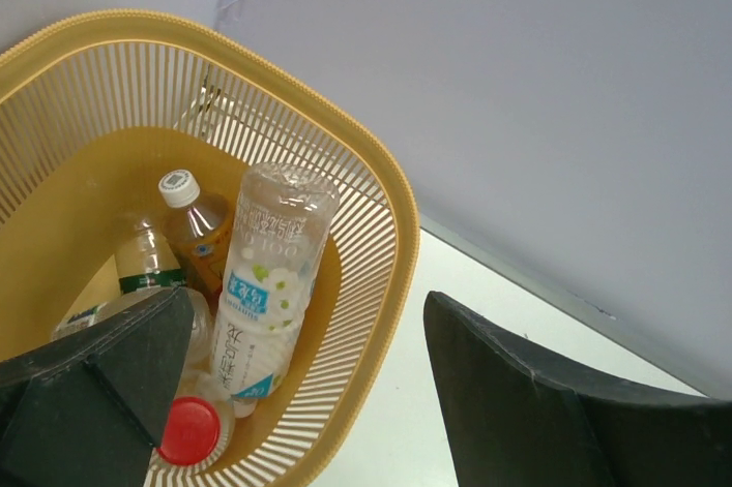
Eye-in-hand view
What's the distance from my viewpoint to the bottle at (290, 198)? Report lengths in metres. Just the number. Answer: 0.267
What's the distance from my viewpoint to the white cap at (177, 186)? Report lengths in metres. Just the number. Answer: 0.373
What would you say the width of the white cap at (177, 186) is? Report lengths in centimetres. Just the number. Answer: 3.0
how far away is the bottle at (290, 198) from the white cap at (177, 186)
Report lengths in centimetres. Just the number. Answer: 14.9
